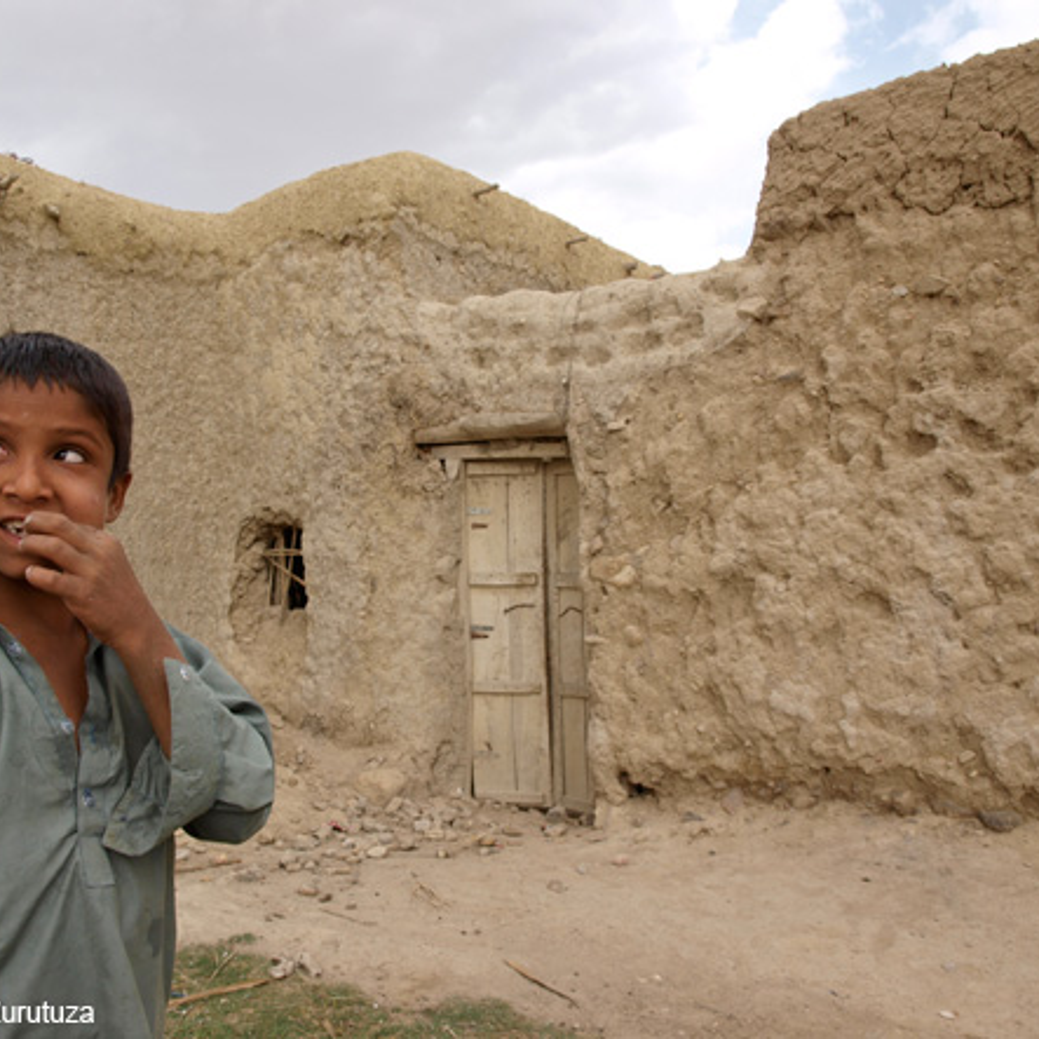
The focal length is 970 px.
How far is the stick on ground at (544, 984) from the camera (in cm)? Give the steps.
Edges: (504, 963), (578, 1005)
Real size ≈ 28.9 cm
Size in pixels = sqrt((578 - 504)^2 + (1005 - 963)^2) = 85 px
Distance from the camera = focal length * real size / size in pixels = 970 * 28.9 / 85 = 329.8 cm
